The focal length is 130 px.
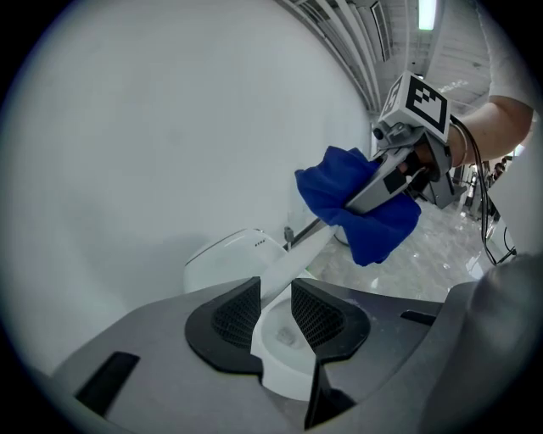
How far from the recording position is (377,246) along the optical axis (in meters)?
0.124

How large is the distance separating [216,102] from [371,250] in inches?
31.33

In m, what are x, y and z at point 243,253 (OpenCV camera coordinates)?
(-0.112, 0.140, 0.456)

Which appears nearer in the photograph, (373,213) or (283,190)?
(373,213)

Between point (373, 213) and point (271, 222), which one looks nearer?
point (373, 213)

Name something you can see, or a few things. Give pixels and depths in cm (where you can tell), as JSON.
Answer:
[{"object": "lid", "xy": [299, 258]}, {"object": "cloth", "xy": [365, 213], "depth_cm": 13.4}]

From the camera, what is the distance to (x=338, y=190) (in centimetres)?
13.8

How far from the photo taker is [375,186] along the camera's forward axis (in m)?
0.115

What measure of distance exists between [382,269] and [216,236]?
1.266 metres

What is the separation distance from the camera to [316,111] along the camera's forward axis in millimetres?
1077

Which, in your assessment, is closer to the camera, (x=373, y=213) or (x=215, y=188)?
(x=373, y=213)

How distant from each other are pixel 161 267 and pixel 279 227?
0.857m

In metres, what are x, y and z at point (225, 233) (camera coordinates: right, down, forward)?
(-0.286, 0.102, 0.714)

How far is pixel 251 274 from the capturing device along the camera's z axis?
0.473m

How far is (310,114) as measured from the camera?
1.015 meters

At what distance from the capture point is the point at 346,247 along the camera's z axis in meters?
1.146

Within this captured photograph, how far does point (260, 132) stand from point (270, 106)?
0.721 ft

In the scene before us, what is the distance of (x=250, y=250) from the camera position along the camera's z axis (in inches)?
18.68
